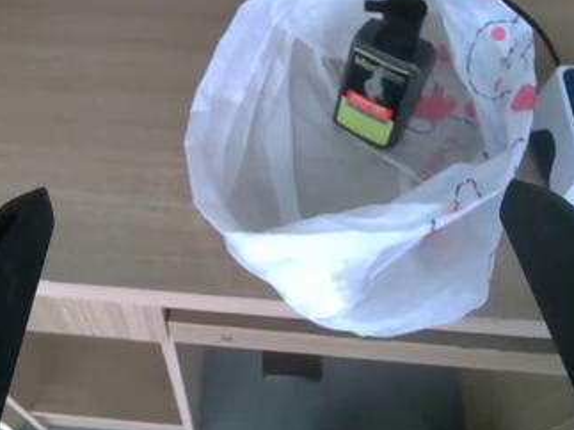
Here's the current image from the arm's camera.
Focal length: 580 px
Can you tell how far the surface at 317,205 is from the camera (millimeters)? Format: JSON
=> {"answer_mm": 482}
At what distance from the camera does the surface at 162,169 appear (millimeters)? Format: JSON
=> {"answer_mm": 489}
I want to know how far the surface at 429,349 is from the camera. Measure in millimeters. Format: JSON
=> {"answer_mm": 548}
